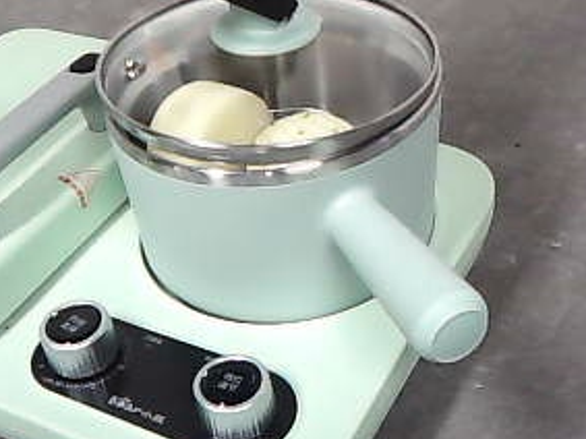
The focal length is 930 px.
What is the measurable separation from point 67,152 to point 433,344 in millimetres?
242

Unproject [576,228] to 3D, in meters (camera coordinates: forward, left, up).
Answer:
(0.543, -0.161, -0.006)

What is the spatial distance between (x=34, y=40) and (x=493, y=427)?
14.93 inches

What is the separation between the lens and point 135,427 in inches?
15.43

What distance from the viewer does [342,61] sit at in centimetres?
46.7

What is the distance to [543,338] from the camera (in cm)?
48.2

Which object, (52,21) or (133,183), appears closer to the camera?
(133,183)

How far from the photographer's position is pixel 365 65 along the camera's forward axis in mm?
465

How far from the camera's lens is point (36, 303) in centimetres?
46.0

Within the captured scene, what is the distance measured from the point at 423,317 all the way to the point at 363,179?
0.262 feet

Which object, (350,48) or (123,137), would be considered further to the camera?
(350,48)

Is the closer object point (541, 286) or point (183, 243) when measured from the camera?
point (183, 243)

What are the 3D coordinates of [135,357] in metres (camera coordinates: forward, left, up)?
(0.422, 0.072, -0.063)

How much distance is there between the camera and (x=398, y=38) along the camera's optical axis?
45.4 centimetres

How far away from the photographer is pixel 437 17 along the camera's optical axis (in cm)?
75.2

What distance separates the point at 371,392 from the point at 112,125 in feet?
0.532

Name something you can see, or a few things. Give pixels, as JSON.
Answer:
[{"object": "glass lid", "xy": [359, 67]}]

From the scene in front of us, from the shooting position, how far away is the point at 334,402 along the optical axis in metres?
0.392
